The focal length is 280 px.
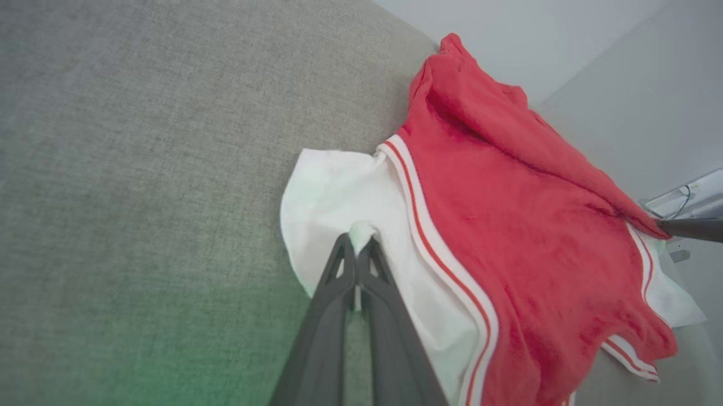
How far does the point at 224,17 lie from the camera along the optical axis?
6.44 inches

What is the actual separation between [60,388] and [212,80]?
0.131 m

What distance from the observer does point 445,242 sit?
6.09 inches

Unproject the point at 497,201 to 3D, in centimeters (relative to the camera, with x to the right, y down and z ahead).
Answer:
(10.1, 0.3, 20.2)

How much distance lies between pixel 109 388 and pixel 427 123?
8.02 inches

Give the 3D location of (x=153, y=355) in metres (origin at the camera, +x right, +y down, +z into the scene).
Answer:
(-0.068, 0.052, 0.088)

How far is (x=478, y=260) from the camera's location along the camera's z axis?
0.526 feet

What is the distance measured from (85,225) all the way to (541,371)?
225 mm

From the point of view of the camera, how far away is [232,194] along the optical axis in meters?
0.118

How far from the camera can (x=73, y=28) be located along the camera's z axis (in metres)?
0.118

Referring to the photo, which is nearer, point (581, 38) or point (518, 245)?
point (518, 245)

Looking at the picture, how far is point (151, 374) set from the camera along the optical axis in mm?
86

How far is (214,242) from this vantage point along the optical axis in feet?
0.356

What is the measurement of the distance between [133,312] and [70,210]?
42mm

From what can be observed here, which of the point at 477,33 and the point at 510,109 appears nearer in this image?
the point at 510,109

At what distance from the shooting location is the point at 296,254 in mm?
118

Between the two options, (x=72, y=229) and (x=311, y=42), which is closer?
(x=72, y=229)

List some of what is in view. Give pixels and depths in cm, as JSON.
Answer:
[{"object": "pale wall", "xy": [536, 39], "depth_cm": 55.4}]
